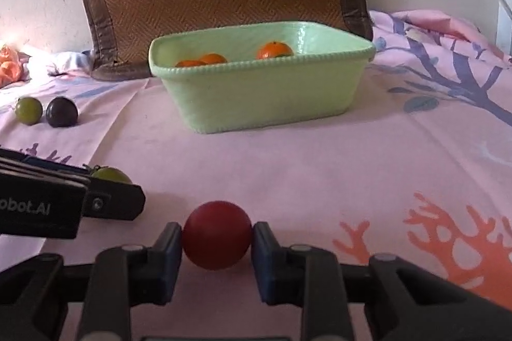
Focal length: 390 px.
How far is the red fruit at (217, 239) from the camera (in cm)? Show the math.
Actual size ≈ 2.4 cm
Edge pixels: (217, 200), (217, 270)
Apparent size = 270 − 200 = 70 px
Distance from the camera = focal length × actual size ÷ apparent size = 390 × 2.4 ÷ 70 = 13.4 cm
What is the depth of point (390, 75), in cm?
33.3
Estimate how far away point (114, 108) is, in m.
0.32
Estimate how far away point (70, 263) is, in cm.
15.7
